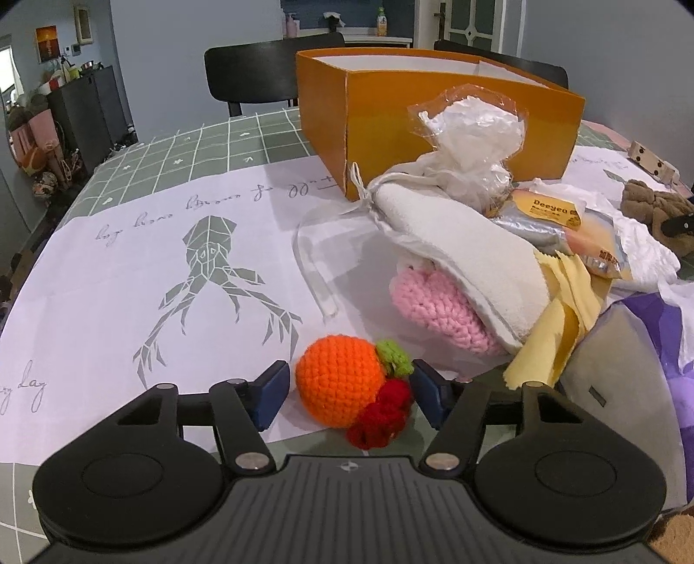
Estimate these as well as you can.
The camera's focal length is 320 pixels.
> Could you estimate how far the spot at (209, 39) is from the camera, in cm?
Approx. 120.3 centimeters.
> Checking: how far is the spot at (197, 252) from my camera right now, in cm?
Approx. 23.5 centimeters.
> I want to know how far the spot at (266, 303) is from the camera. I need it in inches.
Approx. 7.9 inches.
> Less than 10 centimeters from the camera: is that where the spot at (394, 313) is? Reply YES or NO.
NO.
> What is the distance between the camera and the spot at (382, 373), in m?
Approx. 0.132 meters.
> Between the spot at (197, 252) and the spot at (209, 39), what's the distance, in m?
Approx. 1.729 meters.
